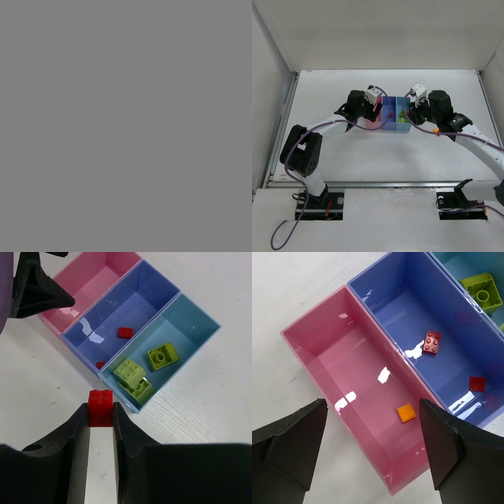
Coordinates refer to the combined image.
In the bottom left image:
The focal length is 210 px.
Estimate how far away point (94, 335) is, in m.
0.354
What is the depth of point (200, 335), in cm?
32.3
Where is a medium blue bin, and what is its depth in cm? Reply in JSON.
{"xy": [134, 299], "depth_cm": 36.2}
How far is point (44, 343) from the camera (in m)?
0.358
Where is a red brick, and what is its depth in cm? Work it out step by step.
Position in the image: (101, 405)
Endpoints: (88, 408), (112, 408)
Apparent span = 112 - 88 = 24 px
True span ~ 1.5 cm
Depth = focal length * true span / apparent span = 210 * 1.5 / 24 = 13.1 cm
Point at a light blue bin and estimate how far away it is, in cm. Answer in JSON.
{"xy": [187, 326], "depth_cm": 33.3}
